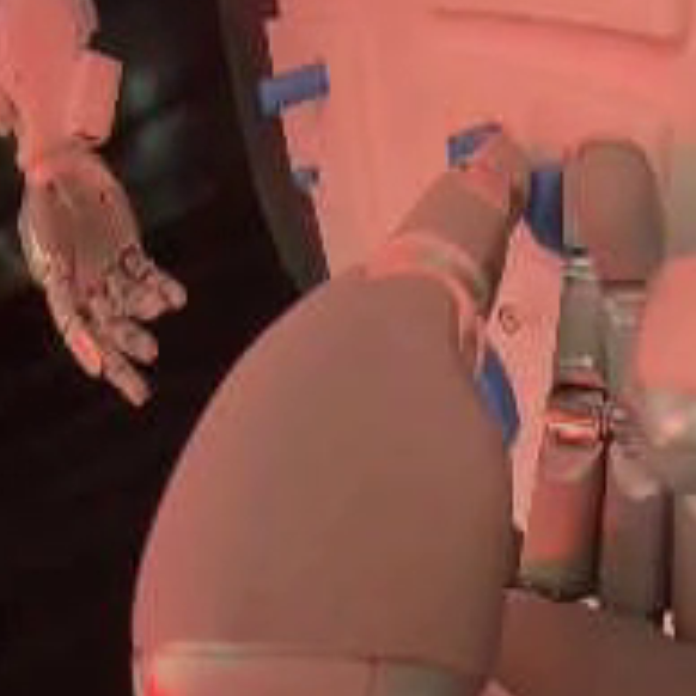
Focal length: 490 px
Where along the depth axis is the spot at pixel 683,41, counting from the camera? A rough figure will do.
roughly 9 centimeters

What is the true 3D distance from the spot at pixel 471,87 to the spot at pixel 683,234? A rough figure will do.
roughly 9 centimeters

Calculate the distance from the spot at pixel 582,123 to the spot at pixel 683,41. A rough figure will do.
roughly 4 centimeters

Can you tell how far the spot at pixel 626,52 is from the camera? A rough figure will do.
roughly 10 centimeters

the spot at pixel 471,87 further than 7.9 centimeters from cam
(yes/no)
yes

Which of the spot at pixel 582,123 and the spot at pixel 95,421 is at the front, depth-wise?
the spot at pixel 582,123

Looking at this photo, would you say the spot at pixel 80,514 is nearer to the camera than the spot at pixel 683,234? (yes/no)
no

